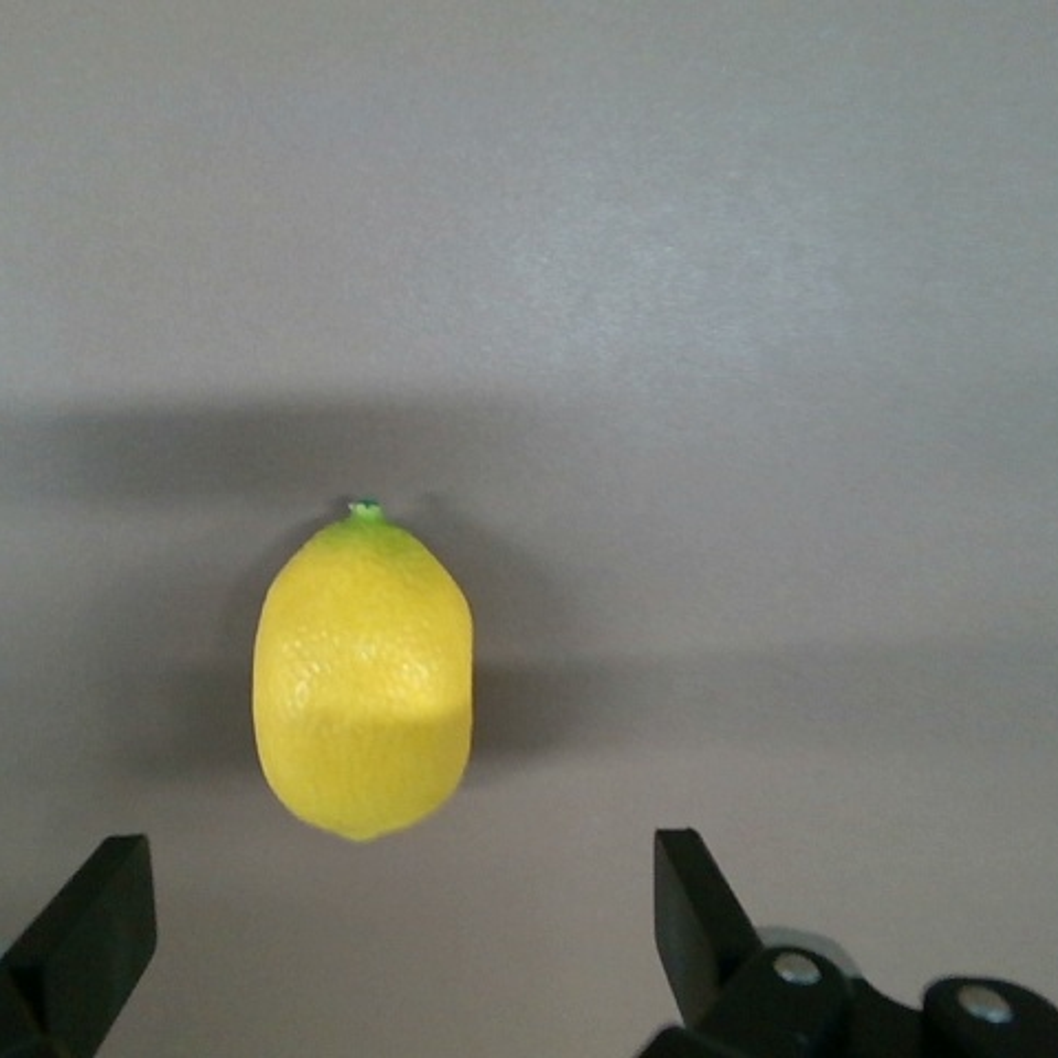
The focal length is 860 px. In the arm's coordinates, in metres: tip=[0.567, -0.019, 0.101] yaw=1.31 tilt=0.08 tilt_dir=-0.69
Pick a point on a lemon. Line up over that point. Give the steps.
Lemon: at (360, 706)
Where the gripper would land: (423, 729)
Error right in the picture ≈ -0.015 m
Error up in the picture ≈ 0.006 m
Picture right, in the arm's axes = (cos(yaw), sin(yaw)) = (cos(1.31), sin(1.31)) = (0.258, 0.966)
Picture up, in the arm's axes = (-sin(yaw), cos(yaw)) = (-0.966, 0.258)
Move = error right × picture right + error up × picture up = -0.015 × (0.258, 0.966) + 0.006 × (-0.966, 0.258) = (-0.010, -0.013) m
New position = tip + move = (0.567, -0.019) + (-0.010, -0.013) = (0.557, -0.032) m
Length of the move = √((-0.010)² + (-0.013)²) = 0.016 m
Lined up before moving (within 0.02 m)? 0.016 < 0.02, so yes
